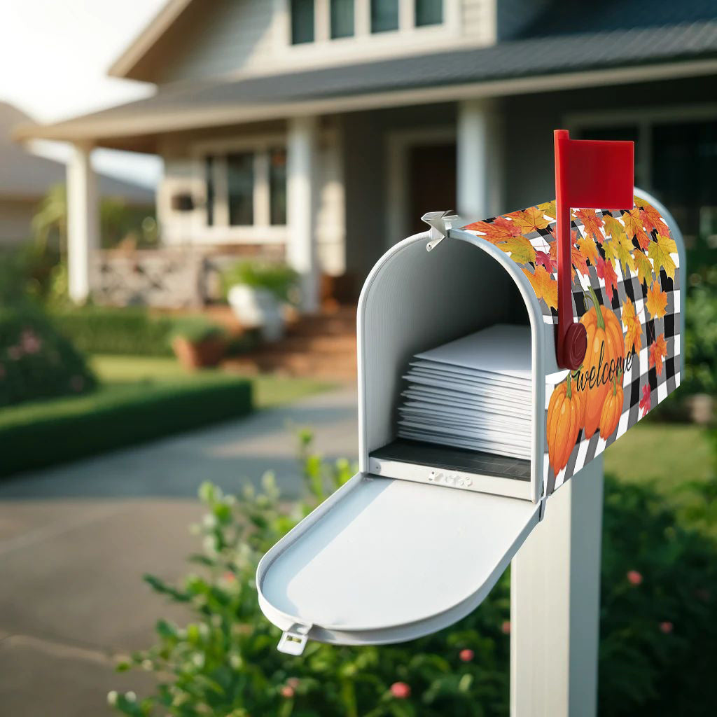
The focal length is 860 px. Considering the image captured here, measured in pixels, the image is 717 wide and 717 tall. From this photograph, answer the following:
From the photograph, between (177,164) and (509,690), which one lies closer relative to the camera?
(509,690)

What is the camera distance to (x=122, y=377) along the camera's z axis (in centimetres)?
1179

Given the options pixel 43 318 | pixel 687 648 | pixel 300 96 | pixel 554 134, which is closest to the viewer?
pixel 554 134

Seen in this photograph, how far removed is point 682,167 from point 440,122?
4164 millimetres

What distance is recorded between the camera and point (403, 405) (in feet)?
4.42

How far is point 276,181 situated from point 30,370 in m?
8.20

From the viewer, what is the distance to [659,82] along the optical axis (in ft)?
41.0

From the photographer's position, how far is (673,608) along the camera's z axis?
3.26 metres

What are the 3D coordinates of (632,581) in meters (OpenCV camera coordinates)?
(0.95, 0.77, 2.97)

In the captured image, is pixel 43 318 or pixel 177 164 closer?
pixel 43 318

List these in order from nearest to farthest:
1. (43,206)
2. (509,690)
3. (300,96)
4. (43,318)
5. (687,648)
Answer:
(509,690) < (687,648) < (43,318) < (300,96) < (43,206)

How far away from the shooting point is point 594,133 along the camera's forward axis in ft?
43.1

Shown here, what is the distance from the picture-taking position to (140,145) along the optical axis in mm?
17906

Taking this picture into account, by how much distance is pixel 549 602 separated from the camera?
156cm

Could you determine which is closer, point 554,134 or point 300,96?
point 554,134

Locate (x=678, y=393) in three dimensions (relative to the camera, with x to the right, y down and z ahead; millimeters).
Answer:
(2702, 298, 7234)

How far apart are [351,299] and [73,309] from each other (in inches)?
189

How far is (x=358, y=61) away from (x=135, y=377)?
6.26m

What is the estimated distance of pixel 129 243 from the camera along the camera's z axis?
16000mm

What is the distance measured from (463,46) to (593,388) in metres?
12.8

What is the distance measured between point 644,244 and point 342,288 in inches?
531

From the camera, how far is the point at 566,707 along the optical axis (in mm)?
1550

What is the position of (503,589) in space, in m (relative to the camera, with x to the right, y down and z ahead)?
(0.50, 0.79, 2.93)
